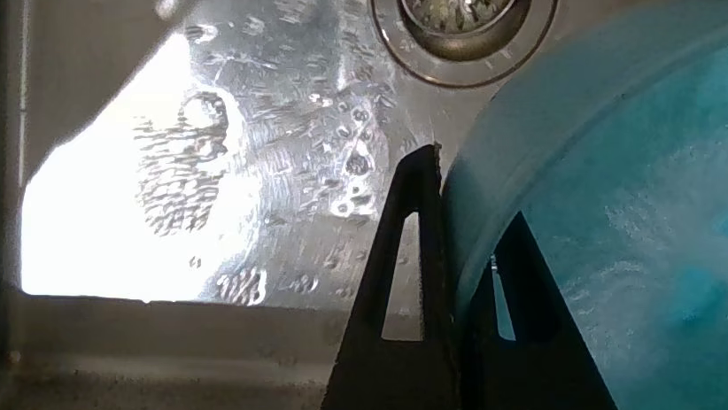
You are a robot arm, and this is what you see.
For this image, is pixel (112, 174) less than 0.17 m away from the camera?

No

what is distance of pixel (314, 245) to the camera
Tell me briefly.

Looks like 0.353 m.

Pixel (314, 245) is how far from pixel (112, 174)? Tell me briefly.

My estimate is 0.122 m.

I'd like the distance from the camera to pixel (308, 382). Tell me briefly.

Around 0.362 m.

More than 0.2 m between the camera and pixel (457, 83)?

Yes

Please determine how far apart pixel (308, 382) and pixel (126, 137) are. Tell me briefly.

0.182 m or so.

Please tell me the depth of pixel (126, 137) as seen from the camera. Tell me briefly.

Maybe 0.322 m.

